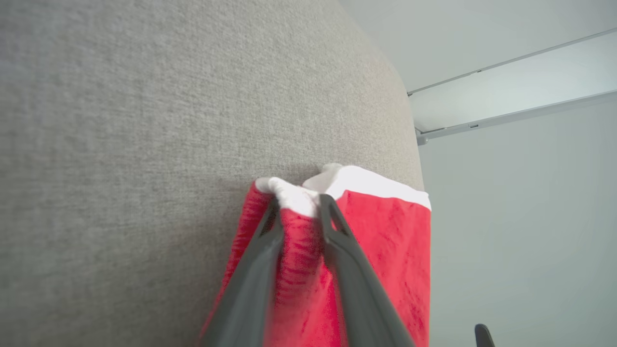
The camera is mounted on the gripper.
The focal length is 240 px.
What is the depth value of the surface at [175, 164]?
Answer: Close to 97 mm.
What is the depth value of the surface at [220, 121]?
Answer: Close to 118 mm.
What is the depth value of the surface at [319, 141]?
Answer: Close to 184 mm.
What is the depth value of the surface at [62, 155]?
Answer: Close to 69 mm.
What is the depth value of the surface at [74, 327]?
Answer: Close to 66 mm.
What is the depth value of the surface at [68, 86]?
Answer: Close to 72 mm.
